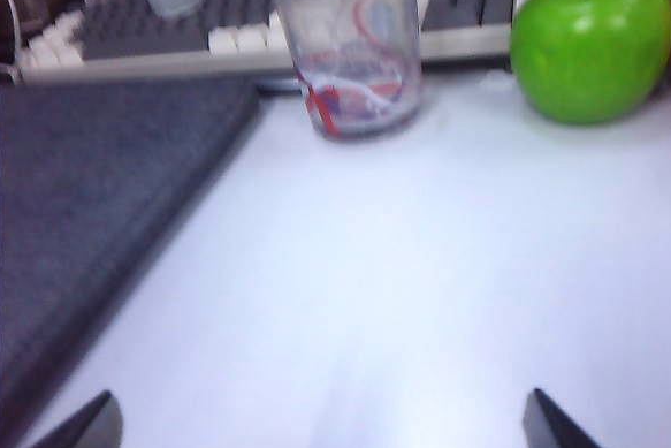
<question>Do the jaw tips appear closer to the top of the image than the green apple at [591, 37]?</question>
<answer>No.</answer>
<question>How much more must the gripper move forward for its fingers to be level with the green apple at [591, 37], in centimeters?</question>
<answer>Roughly 18.8cm.</answer>
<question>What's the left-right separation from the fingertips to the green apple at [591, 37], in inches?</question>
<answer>4.2in right, more or less.</answer>
